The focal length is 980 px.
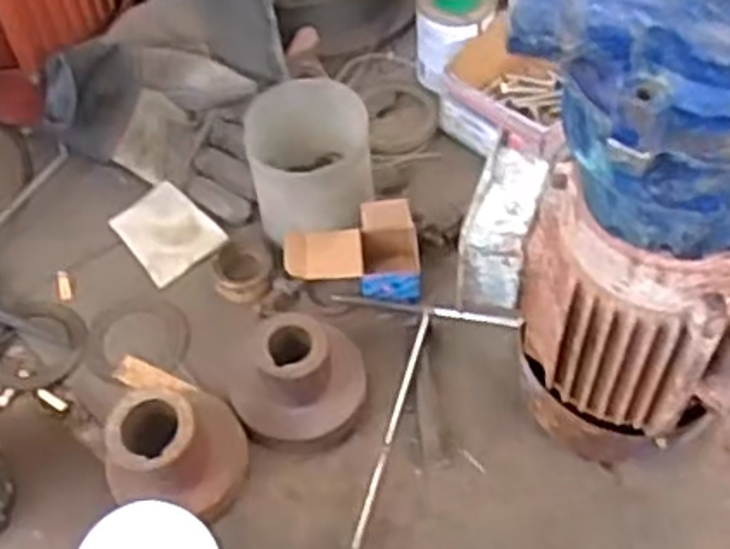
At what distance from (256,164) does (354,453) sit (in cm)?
28.4

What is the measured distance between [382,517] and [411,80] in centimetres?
51.6

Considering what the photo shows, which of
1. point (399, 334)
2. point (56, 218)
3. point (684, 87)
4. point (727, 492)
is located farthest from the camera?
point (56, 218)

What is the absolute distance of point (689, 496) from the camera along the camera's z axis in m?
0.808

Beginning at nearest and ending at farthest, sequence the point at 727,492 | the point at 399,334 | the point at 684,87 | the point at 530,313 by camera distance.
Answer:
the point at 684,87 → the point at 530,313 → the point at 727,492 → the point at 399,334

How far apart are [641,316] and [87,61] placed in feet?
1.905

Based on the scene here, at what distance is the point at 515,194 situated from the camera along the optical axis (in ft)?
2.299

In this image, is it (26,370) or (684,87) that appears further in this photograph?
(26,370)

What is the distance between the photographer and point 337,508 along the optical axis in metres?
0.818

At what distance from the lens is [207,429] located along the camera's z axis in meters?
0.806

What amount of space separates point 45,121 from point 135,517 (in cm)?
43.8

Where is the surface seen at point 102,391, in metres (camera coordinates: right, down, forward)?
(-0.242, 0.108, 0.902)

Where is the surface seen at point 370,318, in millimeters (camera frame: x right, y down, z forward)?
(5, 42, 922)

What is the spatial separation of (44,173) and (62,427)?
0.297 metres

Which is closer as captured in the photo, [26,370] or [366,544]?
[366,544]

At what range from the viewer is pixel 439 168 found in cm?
104.4

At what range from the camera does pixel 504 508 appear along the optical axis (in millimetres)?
809

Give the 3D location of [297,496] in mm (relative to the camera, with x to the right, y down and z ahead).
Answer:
(-58, 190, 832)

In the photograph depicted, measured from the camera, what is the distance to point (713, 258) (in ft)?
1.944

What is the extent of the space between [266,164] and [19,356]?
293mm

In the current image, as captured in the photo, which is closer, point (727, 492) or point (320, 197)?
point (727, 492)

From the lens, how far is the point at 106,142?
1.014m

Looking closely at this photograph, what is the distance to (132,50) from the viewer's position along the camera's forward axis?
96.2 centimetres
